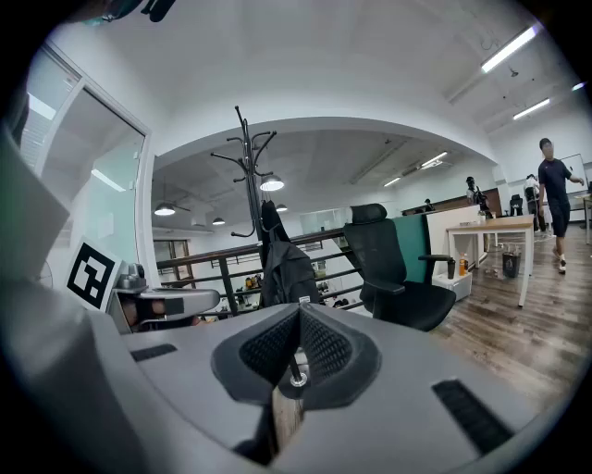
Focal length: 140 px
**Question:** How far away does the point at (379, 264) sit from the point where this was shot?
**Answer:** about 94.2 cm

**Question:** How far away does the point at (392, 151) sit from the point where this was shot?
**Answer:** about 376.8 cm

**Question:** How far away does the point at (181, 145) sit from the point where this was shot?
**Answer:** about 104.2 cm

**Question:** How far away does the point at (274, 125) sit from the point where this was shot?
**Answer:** about 119.0 cm

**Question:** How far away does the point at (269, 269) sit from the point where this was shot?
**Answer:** about 54.0 cm

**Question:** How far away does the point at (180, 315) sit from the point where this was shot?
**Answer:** about 12.4 cm

